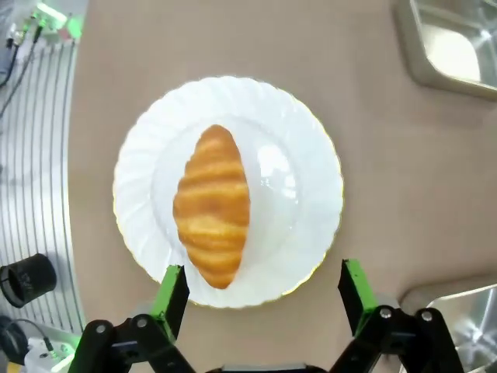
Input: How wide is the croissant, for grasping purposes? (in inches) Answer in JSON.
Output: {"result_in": 2.6}
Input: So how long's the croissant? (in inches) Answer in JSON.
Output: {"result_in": 5.6}
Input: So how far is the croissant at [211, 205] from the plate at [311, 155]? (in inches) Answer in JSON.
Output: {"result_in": 4.0}
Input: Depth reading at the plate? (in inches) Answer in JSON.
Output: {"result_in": 10.0}
